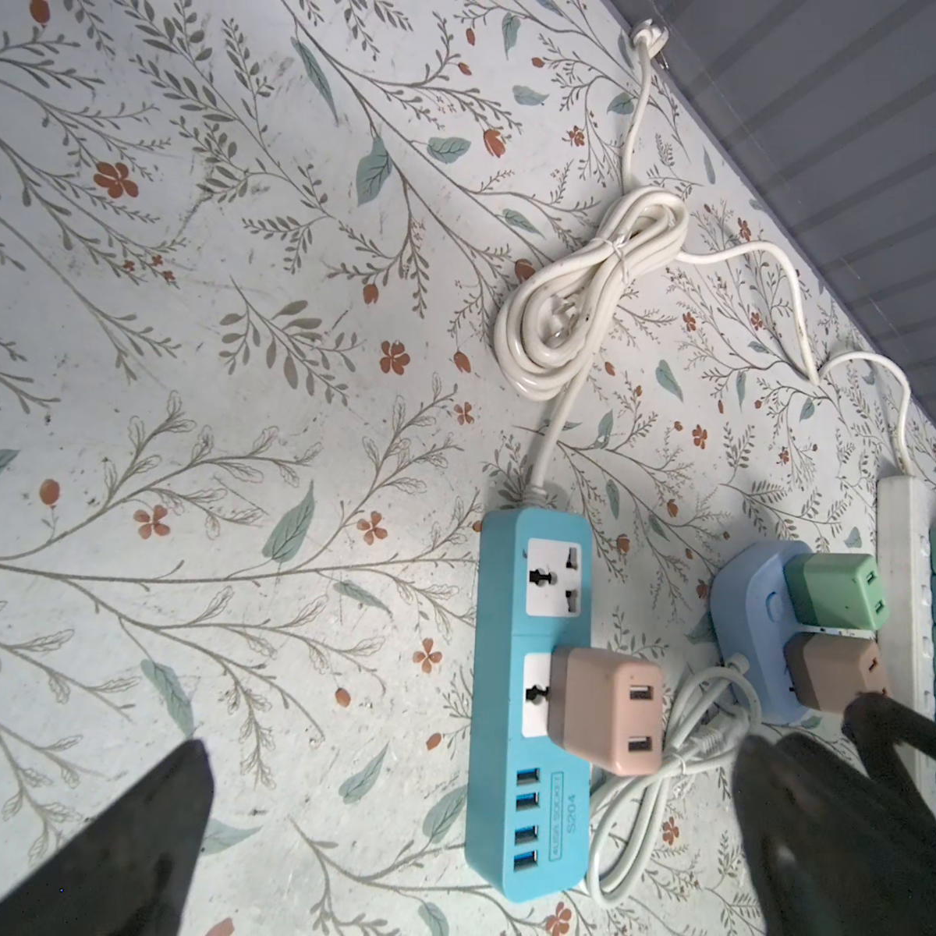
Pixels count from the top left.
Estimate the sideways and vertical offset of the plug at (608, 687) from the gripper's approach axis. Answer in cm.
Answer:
right 5.8; down 8.5
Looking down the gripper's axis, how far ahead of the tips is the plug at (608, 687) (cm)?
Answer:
9.4
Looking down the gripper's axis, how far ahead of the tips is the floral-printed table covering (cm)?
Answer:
12.5
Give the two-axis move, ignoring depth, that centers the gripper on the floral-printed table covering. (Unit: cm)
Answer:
left 12.8; up 1.0
